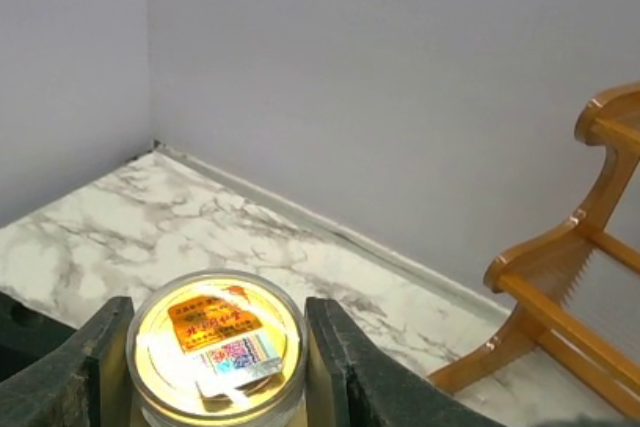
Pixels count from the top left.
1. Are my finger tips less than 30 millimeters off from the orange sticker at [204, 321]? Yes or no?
yes
